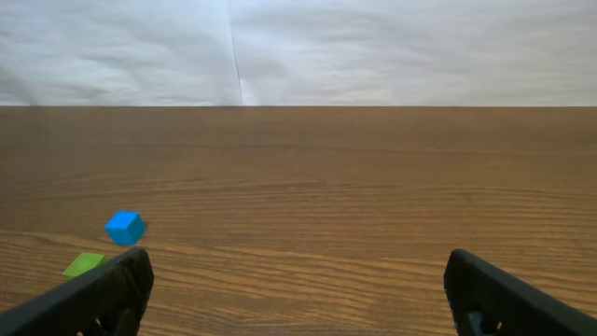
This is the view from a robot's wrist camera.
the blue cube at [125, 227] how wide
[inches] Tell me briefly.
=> Maybe 1.5 inches.
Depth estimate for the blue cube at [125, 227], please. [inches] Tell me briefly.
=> About 13.0 inches from the camera.
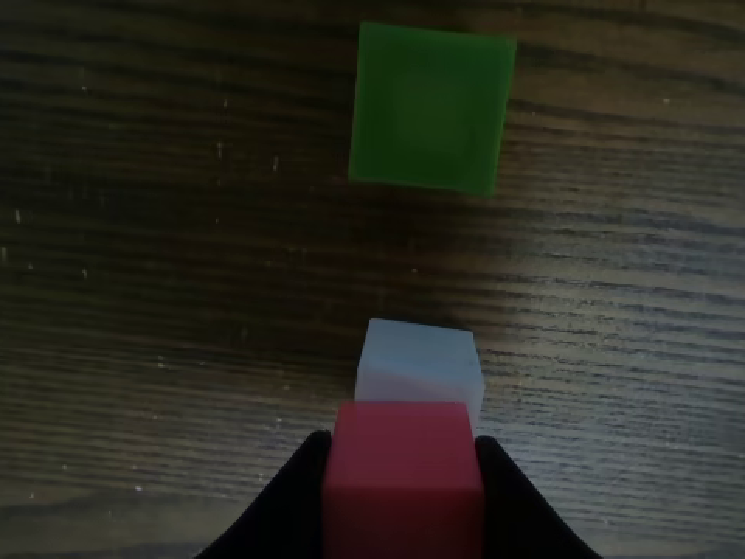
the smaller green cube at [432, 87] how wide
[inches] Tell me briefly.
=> Maybe 1.0 inches.
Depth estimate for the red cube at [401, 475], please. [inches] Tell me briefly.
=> About 3.2 inches from the camera.
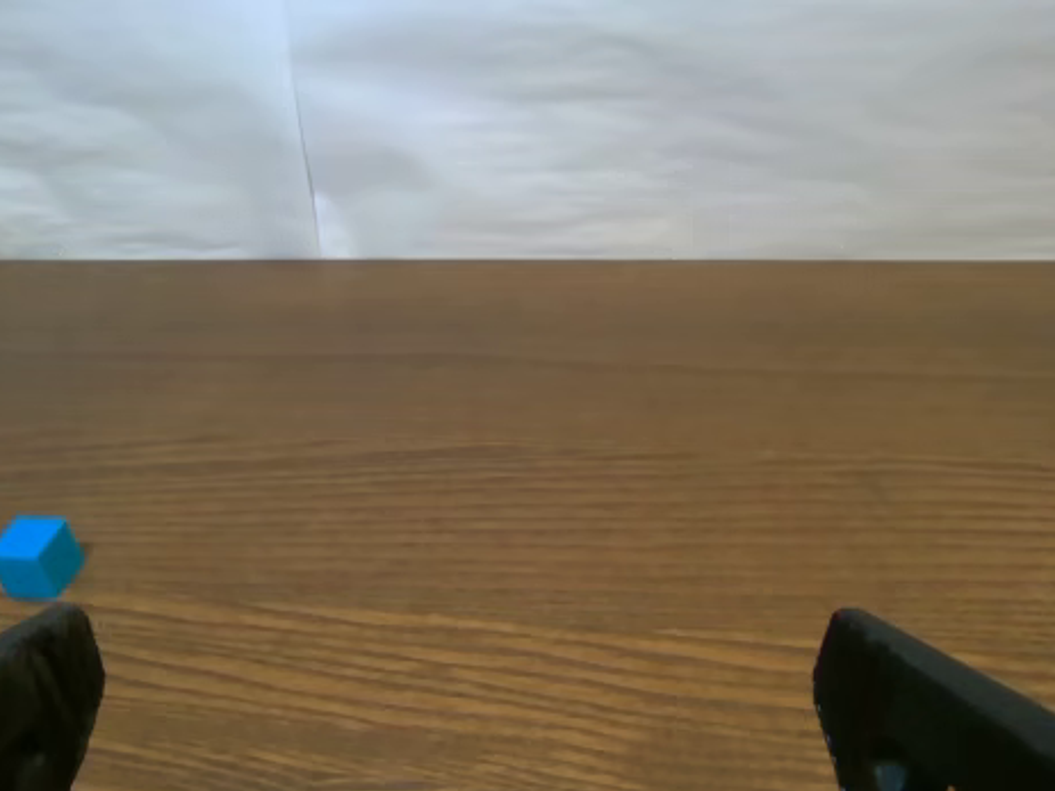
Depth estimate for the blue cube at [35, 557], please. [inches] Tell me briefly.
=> About 13.0 inches from the camera.
